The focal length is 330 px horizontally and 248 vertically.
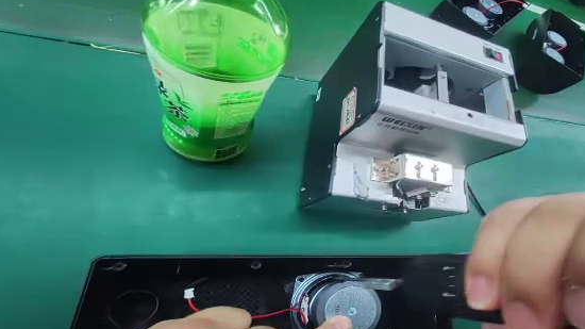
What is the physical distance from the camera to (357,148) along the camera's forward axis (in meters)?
0.253

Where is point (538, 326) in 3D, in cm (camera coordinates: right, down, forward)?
(7.1, 6.3, 8.3)

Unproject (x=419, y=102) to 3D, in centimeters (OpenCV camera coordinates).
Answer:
(8.1, -5.3, 20.1)

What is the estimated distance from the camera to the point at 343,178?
0.776 ft

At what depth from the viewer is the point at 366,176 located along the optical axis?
0.242 m

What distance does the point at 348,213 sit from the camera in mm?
281

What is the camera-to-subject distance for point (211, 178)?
0.967 ft

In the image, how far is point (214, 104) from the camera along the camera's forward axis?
19.3 cm

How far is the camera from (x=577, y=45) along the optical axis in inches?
20.08

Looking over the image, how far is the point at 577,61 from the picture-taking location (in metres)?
0.482

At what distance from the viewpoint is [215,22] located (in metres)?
0.201
